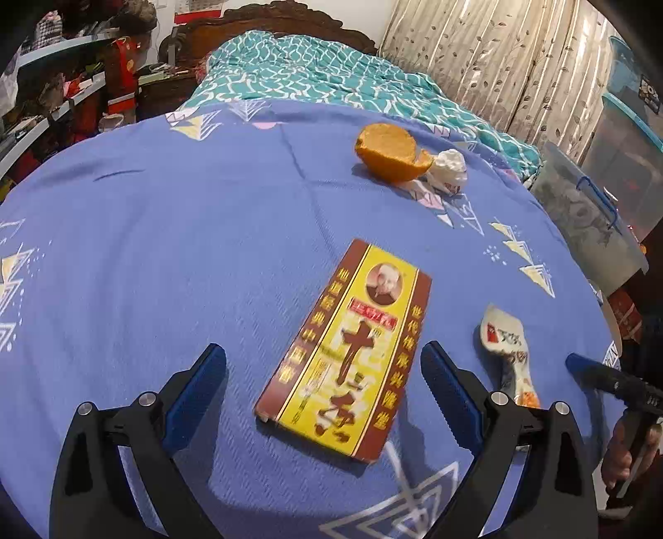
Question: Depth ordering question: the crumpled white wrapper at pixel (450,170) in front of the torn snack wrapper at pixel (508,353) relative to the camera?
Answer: No

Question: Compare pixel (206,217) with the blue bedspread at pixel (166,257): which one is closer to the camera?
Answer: The blue bedspread at pixel (166,257)

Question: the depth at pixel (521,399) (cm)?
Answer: About 13.2cm

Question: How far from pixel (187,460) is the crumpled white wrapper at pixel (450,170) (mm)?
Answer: About 377mm

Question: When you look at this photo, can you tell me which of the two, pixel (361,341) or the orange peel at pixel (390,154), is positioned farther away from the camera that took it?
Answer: The orange peel at pixel (390,154)

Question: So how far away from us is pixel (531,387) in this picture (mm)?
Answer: About 144mm

